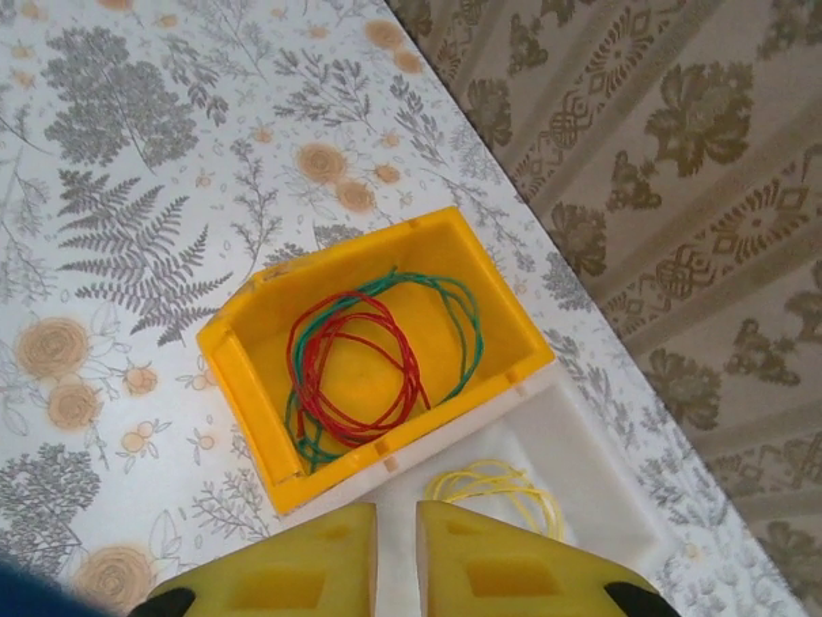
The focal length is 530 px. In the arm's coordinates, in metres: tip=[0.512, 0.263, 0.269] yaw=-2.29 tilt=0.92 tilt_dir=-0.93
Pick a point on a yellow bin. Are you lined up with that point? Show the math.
Yellow bin: at (243, 340)
Going straight down, the gripper lands at: (285, 567)
Gap right in the picture ≈ -0.037 m
Gap up in the picture ≈ 0.131 m
Picture right, in the arm's axes = (cos(yaw), sin(yaw)) = (cos(-2.29), sin(-2.29)) = (-0.659, -0.752)
Picture up, in the arm's axes = (-sin(yaw), cos(yaw)) = (0.752, -0.659)
Move = gap right × picture right + gap up × picture up = -0.037 × (-0.659, -0.752) + 0.131 × (0.752, -0.659) = (0.123, -0.059) m
Goal = tip + move = (0.512, 0.263) + (0.123, -0.059) = (0.635, 0.204) m
Distance to move = √(0.123² + (-0.059)²) = 0.136 m
Lined up (within 0.02 m)? 0.136 ≥ 0.02, so no
